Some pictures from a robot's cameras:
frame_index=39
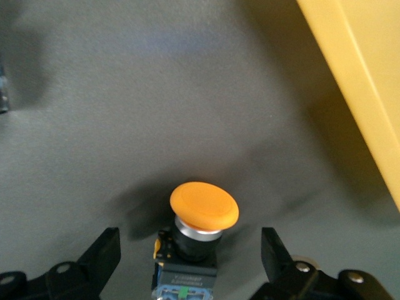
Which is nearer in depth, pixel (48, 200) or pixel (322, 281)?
Should be pixel (322, 281).
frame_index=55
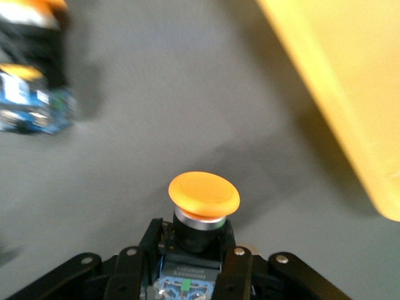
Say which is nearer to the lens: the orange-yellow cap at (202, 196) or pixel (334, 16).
Pretty sure it's the orange-yellow cap at (202, 196).
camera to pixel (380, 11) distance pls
166 millimetres, roughly.
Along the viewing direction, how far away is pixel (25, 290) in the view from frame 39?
Close to 98 millimetres.
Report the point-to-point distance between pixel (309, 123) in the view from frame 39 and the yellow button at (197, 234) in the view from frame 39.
Best guess: 93 millimetres.
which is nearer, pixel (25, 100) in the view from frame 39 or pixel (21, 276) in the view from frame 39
Pixel (21, 276) in the view from frame 39 is nearer.
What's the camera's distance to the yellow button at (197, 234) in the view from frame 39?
The camera is 125 millimetres from the yellow button at (197, 234) in the view from frame 39.
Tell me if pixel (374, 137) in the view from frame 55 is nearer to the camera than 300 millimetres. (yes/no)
Yes
